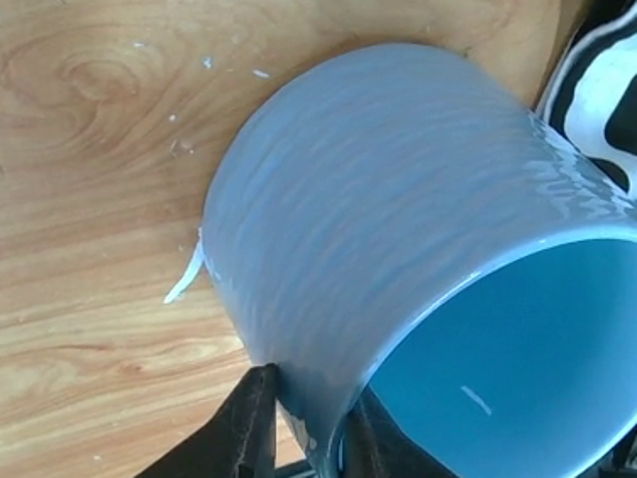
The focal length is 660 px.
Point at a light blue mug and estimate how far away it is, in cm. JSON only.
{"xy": [410, 243], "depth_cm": 12.6}
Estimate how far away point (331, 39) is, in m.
0.169
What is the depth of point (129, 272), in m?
0.190
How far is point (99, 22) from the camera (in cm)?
14.8
